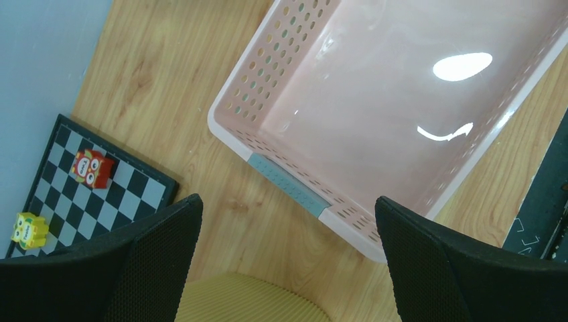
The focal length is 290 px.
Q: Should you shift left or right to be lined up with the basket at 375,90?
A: right
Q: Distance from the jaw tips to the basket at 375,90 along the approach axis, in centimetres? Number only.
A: 18.5
